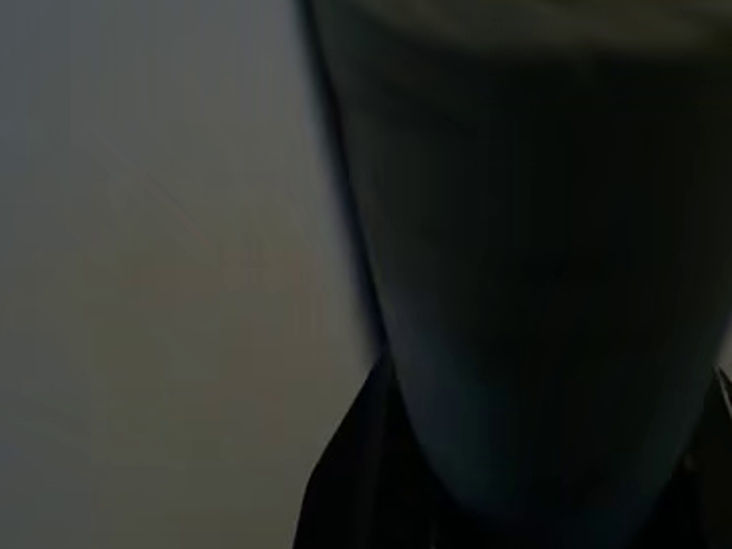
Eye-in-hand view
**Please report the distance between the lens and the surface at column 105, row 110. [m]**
0.309 m.

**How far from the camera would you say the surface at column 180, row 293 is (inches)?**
14.8 in.

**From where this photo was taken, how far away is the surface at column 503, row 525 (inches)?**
2.7 in.

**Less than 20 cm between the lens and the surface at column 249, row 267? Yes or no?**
No.

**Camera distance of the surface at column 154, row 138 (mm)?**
334 mm.

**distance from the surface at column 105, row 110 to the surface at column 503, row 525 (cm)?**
27.4 cm.

